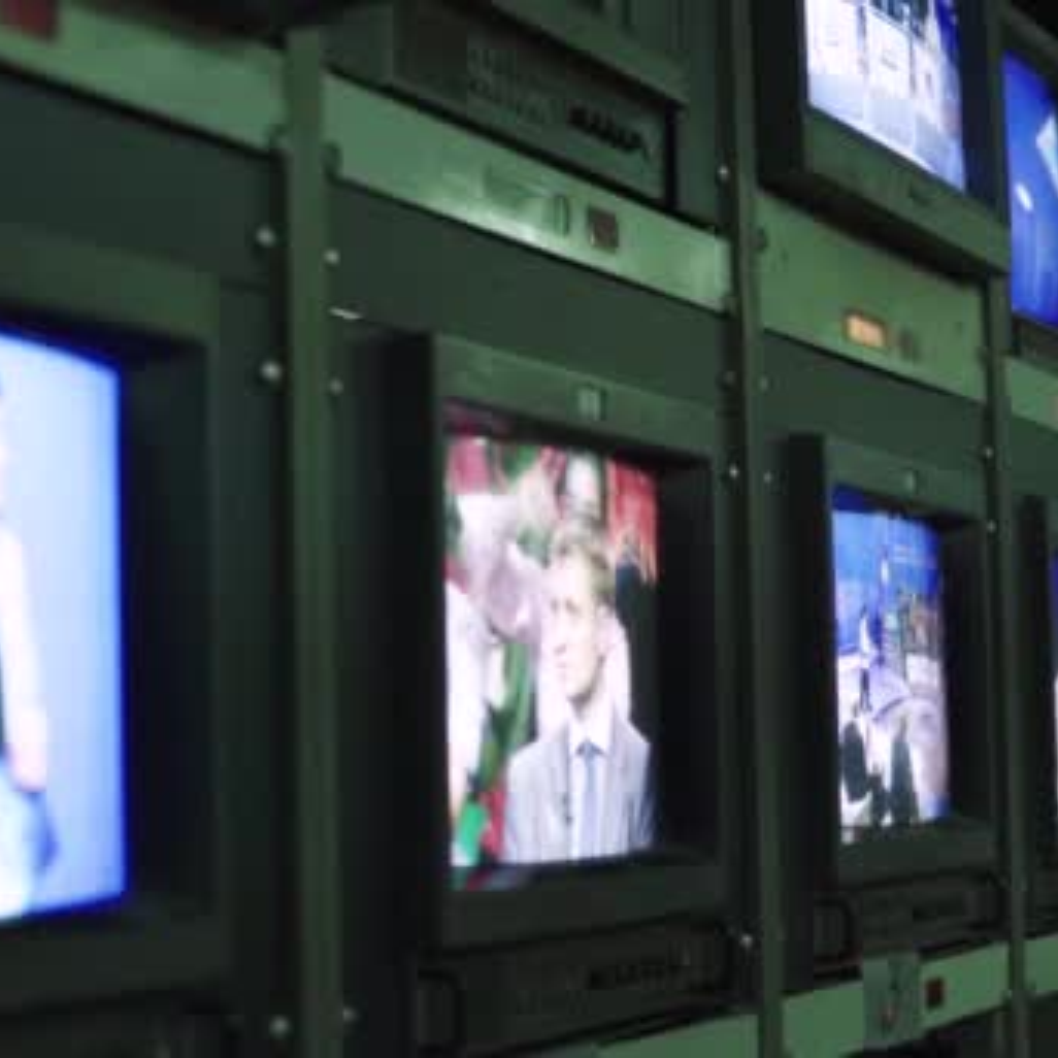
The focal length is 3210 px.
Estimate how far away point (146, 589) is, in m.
0.960
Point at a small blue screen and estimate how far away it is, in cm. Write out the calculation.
Pixel: (1040, 199)
Edges: (1022, 60), (1053, 326)
Size in the image = √((1053 − 1022)² + (326 − 60)²) = 268 px
Actual size ≈ 13.6 cm
Depth = focal length × actual size ÷ size in the image = 3210 × 13.6 ÷ 268 = 162.9 cm
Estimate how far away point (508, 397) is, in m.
1.076
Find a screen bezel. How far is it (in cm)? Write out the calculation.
Pixel: (682, 657)
Edges: (564, 372), (589, 929)
Size in the image = √((589 − 564)² + (929 − 372)²) = 558 px
Actual size ≈ 19.9 cm
Depth = focal length × actual size ÷ size in the image = 3210 × 19.9 ÷ 558 = 114.5 cm
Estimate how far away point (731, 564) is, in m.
1.247
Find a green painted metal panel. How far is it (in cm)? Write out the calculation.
Pixel: (521, 199)
Edges: (329, 119), (731, 289)
Size in the image = √((731 − 329)² + (289 − 119)²) = 436 px
Actual size ≈ 15.2 cm
Depth = focal length × actual size ÷ size in the image = 3210 × 15.2 ÷ 436 = 111.9 cm
